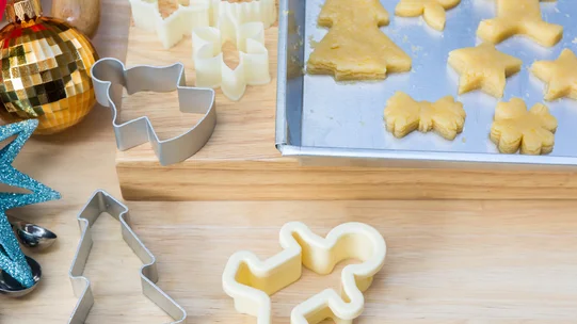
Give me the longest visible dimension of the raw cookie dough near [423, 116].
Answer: 1.8 inches
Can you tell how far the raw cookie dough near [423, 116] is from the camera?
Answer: 26.5 inches
